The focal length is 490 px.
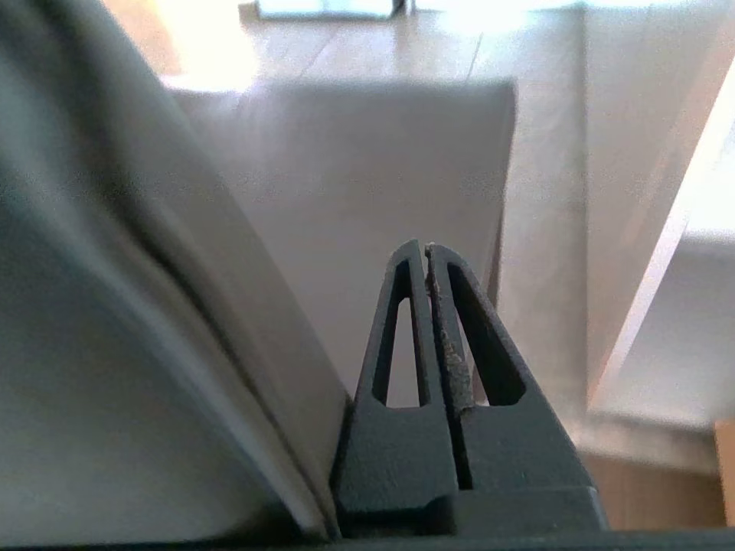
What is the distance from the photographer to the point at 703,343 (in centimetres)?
66.8

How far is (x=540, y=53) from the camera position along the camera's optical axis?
1457 millimetres

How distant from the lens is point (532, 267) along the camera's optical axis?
3.158 ft

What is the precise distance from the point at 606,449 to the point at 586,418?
5.2cm

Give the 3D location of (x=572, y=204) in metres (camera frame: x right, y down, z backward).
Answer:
(0.447, -0.154, -1.054)

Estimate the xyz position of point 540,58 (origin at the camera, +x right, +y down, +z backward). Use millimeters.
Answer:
(513, -643, -1439)

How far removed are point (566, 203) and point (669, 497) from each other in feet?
2.004

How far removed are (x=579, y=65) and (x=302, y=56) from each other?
885mm

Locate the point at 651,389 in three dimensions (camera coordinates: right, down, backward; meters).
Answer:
(0.385, 0.154, -0.648)

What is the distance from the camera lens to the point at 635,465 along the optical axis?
0.703m

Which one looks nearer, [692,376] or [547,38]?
[692,376]

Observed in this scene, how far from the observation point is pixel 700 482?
67.5 cm

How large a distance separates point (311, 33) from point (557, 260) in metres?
1.297

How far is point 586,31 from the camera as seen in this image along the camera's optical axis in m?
1.491

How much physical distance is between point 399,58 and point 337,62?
204 mm

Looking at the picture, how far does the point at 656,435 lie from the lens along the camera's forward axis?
0.724 meters

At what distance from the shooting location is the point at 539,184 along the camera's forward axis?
1.108 metres

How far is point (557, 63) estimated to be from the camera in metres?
1.412

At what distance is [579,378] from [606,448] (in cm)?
11.8
